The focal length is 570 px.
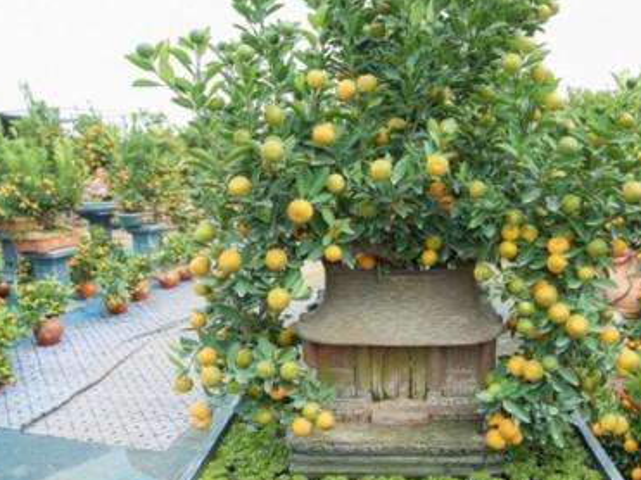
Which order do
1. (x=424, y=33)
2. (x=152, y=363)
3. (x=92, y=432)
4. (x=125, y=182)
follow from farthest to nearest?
1. (x=125, y=182)
2. (x=152, y=363)
3. (x=92, y=432)
4. (x=424, y=33)

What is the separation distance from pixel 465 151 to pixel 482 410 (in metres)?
0.86

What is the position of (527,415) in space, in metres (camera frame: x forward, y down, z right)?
(1.68, 0.54, 0.65)

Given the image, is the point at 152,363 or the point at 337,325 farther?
the point at 152,363

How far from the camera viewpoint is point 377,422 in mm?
1957

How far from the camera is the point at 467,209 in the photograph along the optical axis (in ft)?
5.64

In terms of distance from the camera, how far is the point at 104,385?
6.66m

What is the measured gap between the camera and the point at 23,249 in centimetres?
990

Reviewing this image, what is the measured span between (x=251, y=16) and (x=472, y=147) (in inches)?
30.9

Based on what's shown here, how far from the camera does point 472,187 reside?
5.05 ft

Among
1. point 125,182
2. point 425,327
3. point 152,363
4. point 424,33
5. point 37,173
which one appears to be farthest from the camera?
point 125,182

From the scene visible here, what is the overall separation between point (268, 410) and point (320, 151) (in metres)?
0.88

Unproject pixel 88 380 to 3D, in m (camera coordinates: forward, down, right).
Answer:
(6.77, 1.60, -2.59)

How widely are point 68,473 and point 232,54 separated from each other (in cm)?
438

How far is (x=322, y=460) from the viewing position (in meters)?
1.96

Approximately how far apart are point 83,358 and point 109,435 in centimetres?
237

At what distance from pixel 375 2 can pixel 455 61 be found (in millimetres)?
363

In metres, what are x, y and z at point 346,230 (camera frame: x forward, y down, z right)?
(1.59, -0.03, 0.08)

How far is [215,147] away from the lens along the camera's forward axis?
67.5 inches

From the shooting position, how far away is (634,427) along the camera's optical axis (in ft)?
10.2

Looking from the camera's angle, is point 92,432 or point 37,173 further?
point 37,173

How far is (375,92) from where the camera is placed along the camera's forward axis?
1679 millimetres

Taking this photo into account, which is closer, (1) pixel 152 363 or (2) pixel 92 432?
(2) pixel 92 432
